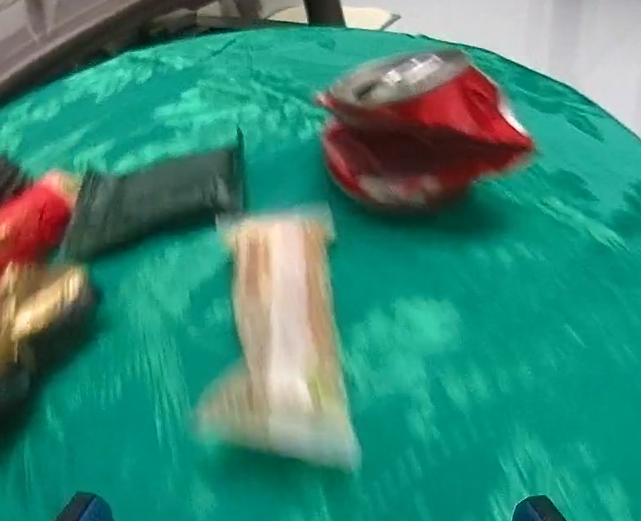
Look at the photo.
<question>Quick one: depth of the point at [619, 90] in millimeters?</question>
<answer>1184</answer>
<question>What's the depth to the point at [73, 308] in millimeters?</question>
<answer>170</answer>
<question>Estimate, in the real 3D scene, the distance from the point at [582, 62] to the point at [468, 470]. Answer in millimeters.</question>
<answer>1551</answer>
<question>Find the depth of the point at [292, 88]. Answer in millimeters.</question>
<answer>294</answer>
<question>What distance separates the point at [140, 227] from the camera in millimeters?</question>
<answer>208</answer>
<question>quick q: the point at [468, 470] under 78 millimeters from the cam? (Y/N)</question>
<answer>N.</answer>
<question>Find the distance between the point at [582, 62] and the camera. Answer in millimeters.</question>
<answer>1310</answer>
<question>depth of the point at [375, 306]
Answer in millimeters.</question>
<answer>168</answer>
